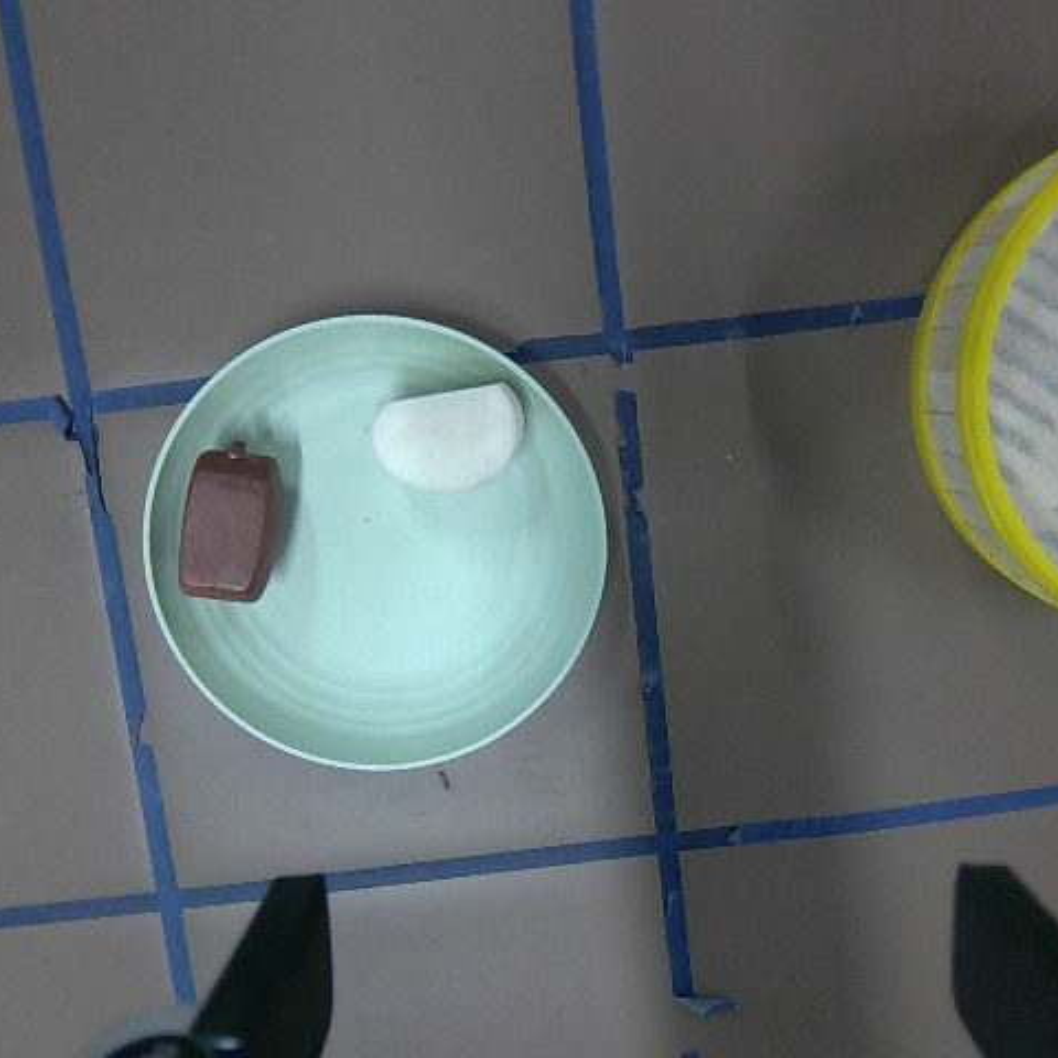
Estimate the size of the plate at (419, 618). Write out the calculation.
Actual span ≈ 20.3 cm
Edges: (144, 542), (605, 542)
Span in the image = 605 - 144 = 461 px
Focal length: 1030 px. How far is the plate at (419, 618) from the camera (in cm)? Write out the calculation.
Distance from the camera = focal length · actual span / span in the image = 1030 · 20.3 / 461 = 45.4 cm
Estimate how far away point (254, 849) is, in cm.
50.6
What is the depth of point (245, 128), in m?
0.44
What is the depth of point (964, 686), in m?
0.50
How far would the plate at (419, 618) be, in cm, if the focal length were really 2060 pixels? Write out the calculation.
Distance from the camera = focal length · actual span / span in the image = 2060 · 20.3 / 461 = 90.7 cm
